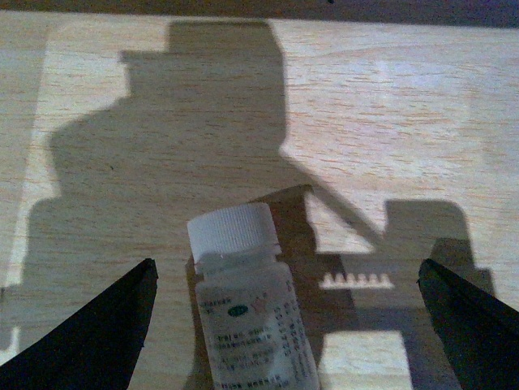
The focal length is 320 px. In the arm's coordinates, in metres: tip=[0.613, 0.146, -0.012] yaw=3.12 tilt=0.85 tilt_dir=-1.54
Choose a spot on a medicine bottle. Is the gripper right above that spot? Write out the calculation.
Medicine bottle: at (247, 321)
Where the gripper would land: (285, 271)
Error right in the image ≈ -0.011 m
Error up in the image ≈ -0.014 m
Image right, in the arm's axes = (cos(yaw), sin(yaw)) = (cos(3.12), sin(3.12)) = (-1.000, 0.022)
Image up, in the arm's axes = (-sin(yaw), cos(yaw)) = (-0.022, -1.000)
Move = error right × image right + error up × image up = -0.011 × (-1.000, 0.022) + (-0.014) × (-0.022, -1.000) = (0.011, 0.014) m
Goal = tip + move = (0.613, 0.146) + (0.011, 0.014) = (0.624, 0.160) m
Distance to move = √(0.011² + 0.014²) = 0.018 m
Lined up (within 0.02 m)? 0.018 < 0.02, so yes
